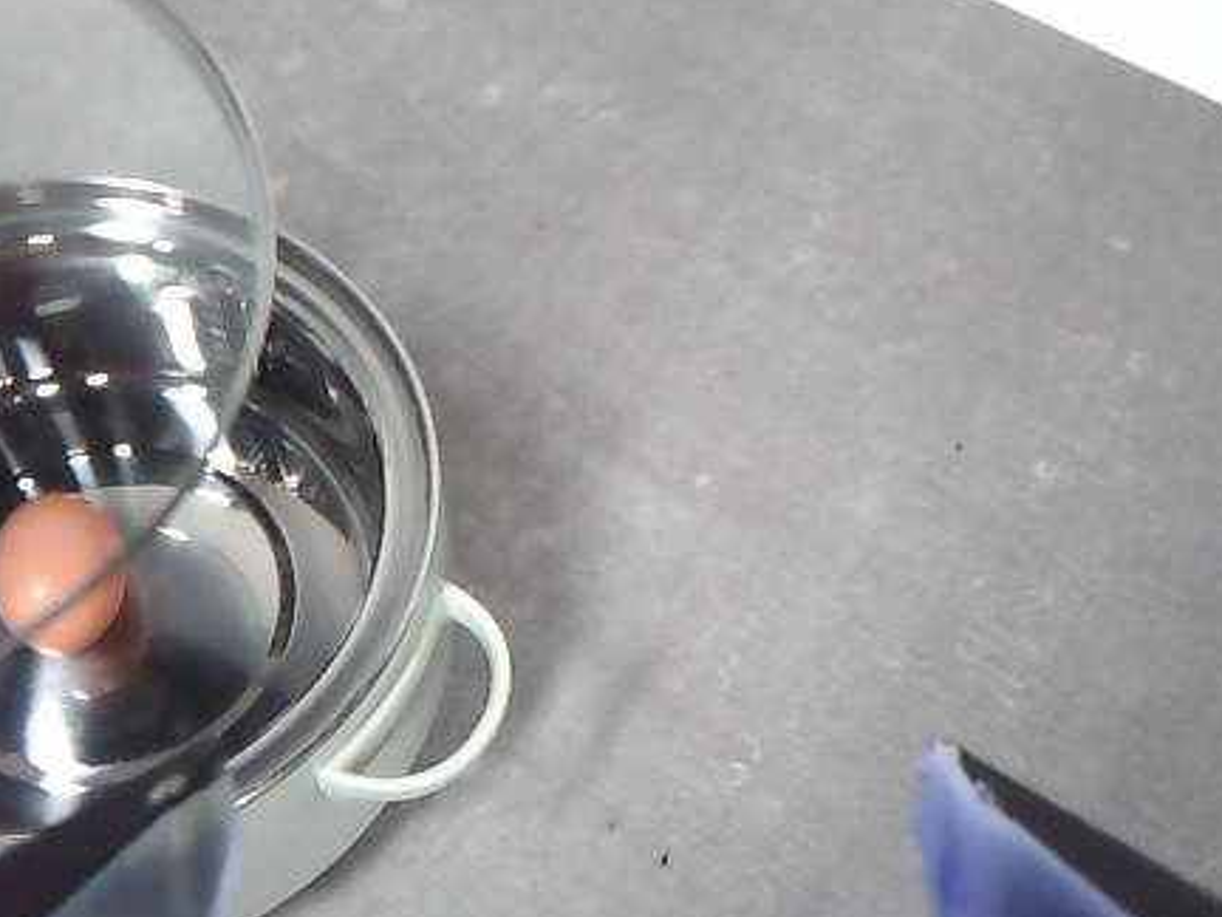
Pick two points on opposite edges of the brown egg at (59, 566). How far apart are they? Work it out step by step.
Real size ~ 5.3 cm
Edges: (59, 493), (59, 652)
Apparent size = 652 - 493 = 159 px
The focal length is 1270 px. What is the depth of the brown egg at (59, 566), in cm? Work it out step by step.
Distance = focal length * real size / apparent size = 1270 * 5.3 / 159 = 42.3 cm
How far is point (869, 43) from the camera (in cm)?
69.3
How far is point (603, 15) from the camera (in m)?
0.685
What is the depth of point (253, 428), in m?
0.479
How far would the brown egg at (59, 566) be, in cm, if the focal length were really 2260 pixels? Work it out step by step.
Distance = focal length * real size / apparent size = 2260 * 5.3 / 159 = 75.3 cm
